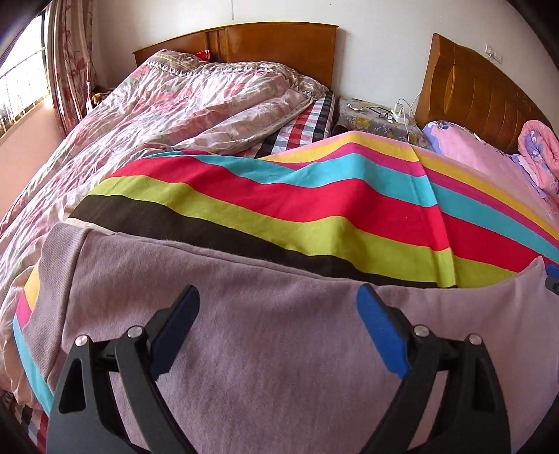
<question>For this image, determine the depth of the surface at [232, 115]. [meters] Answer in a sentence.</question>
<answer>That's 0.676m.</answer>
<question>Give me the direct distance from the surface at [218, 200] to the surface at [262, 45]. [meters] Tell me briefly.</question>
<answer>Looks like 1.308m.</answer>
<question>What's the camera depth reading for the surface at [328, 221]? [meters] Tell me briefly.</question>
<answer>Roughly 0.187m.</answer>
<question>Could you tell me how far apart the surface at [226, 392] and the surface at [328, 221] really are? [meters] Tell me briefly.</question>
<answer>Somewhere around 0.154m.</answer>
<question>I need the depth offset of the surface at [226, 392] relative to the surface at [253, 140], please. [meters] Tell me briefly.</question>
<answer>Approximately -0.546m.</answer>
